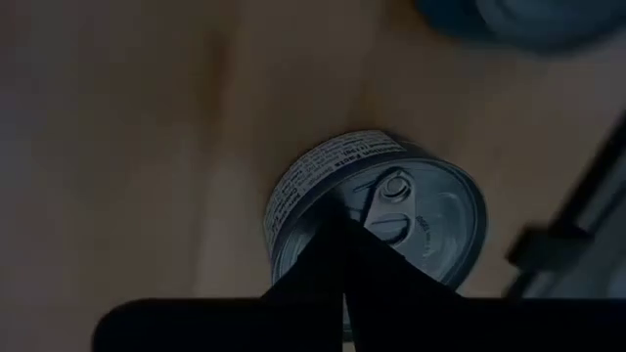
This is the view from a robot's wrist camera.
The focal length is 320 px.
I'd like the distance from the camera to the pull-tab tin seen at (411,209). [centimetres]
About 10.9 cm

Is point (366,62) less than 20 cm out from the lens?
Yes

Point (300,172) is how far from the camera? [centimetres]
About 10.7 cm

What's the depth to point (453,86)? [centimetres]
About 11.2 cm

